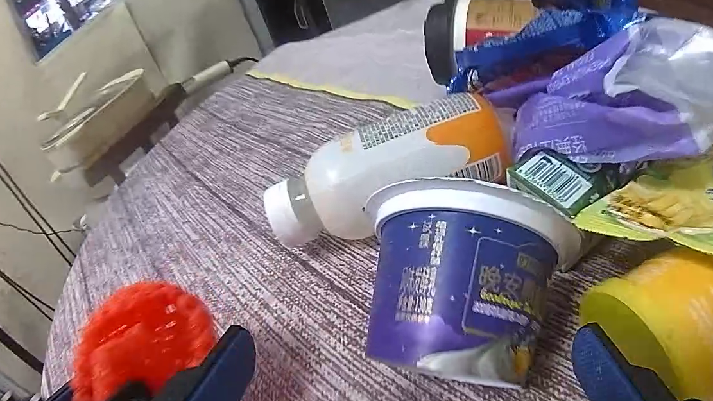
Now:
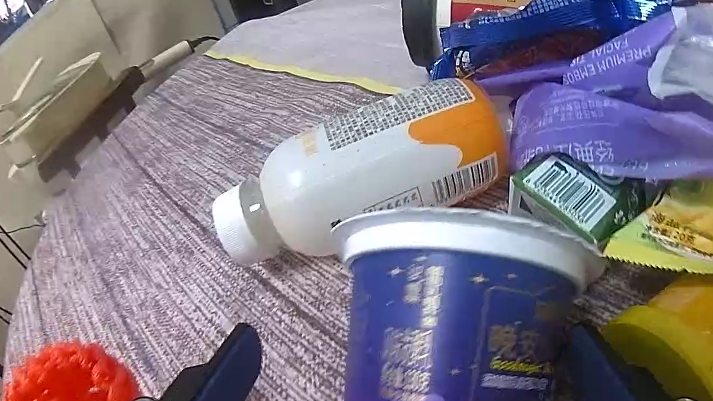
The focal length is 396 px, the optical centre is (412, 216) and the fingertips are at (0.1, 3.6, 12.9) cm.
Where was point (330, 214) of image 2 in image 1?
[363, 200]
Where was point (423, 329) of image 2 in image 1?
[430, 266]
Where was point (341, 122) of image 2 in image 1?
[372, 128]
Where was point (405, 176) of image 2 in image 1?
[424, 170]
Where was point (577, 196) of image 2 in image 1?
[559, 182]
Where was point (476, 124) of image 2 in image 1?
[482, 130]
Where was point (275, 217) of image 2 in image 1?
[317, 204]
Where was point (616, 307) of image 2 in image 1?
[599, 280]
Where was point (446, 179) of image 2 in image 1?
[457, 173]
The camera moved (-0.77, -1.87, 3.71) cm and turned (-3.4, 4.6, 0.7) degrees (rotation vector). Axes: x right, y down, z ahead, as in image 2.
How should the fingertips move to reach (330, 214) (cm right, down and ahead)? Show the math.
Same point in image 1: (363, 200)
Lens distortion: small
Without the rotation = (363, 200) rotated by (3.4, -4.6, -0.7) degrees = (330, 177)
Disparity in y = 177 - 214 = -37 px
Pixels from centre = 177 - 216 = -39 px
Depth = (focal length * move down - pixels from centre * move ahead) / disparity = (396 * (-1.87) - (-39) * 3.71) / (-37) = (-740.52 - (-144.69)) / (-37) = -595.83 / (-37) = 16.1 cm
Right of the camera = (x - centre x) * depth / focal length = (330 - 412) * 16.1 / 396 = -3.3 cm
Down from the camera = (y - centre y) * depth / focal length = (214 - 216) * 16.1 / 396 = -0.1 cm
From the fingertips = (right, down, depth) - fingertips = (-3.3, -0.1, 16.1) - (0.1, 3.6, 12.9) = (-3.4, -3.7, 3.2) cm
Is that point where the fingertips would close? no
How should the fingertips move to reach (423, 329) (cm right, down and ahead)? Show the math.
Same point in image 1: (430, 266)
Lens distortion: small
Without the rotation = (430, 266) rotated by (3.4, -4.6, -0.7) degrees = (399, 242)
Disparity in y = 242 - 329 = -87 px
Pixels from centre = 242 - 216 = 26 px
Depth = (focal length * move down - pixels from centre * move ahead) / disparity = (396 * (-1.87) - 26 * 3.71) / (-87) = (-740.52 - 96.46) / (-87) = -836.98 / (-87) = 9.6 cm
Right of the camera = (x - centre x) * depth / focal length = (423 - 412) * 9.6 / 396 = 0.3 cm
Down from the camera = (y - centre y) * depth / focal length = (329 - 216) * 9.6 / 396 = 2.7 cm
From the fingertips = (right, down, depth) - fingertips = (0.3, 2.7, 9.6) - (0.1, 3.6, 12.9) = (0.2, -0.9, -3.3) cm
Is that point where the fingertips would close? maybe
